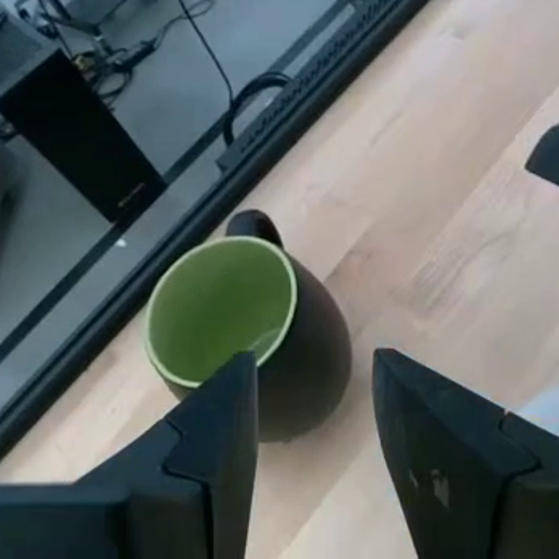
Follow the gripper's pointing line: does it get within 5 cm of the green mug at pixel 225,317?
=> nope
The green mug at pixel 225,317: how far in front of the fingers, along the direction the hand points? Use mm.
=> 174
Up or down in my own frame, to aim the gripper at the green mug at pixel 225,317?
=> down
